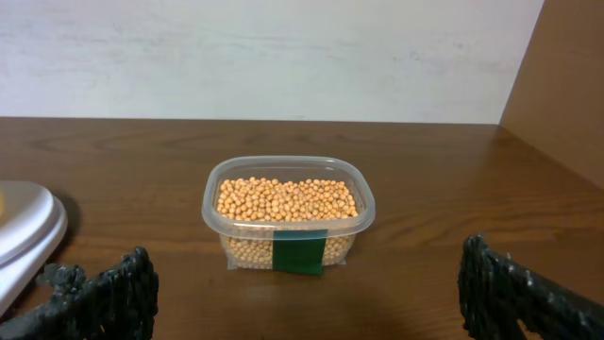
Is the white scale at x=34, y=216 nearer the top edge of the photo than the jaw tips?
yes
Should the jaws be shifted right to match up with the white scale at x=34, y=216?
no
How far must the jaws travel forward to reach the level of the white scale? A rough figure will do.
about 0.17m
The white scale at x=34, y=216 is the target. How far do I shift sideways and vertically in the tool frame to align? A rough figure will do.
left 0.25m / down 0.09m
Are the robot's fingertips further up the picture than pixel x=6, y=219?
no
